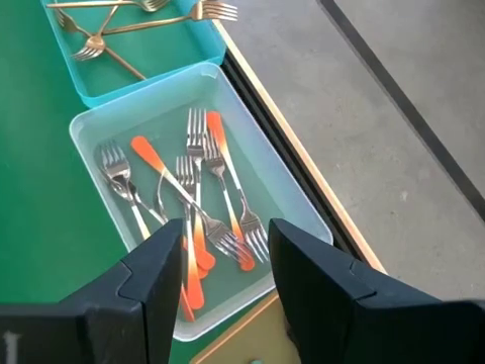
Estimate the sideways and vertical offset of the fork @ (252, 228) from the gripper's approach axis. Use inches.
Shift 1.9 inches to the right and 5.3 inches down.

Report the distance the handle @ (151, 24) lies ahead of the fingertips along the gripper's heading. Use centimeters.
Approximately 42.6 centimeters.

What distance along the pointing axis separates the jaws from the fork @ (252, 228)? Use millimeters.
About 253 millimeters along the axis.

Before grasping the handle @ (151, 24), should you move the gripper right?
no

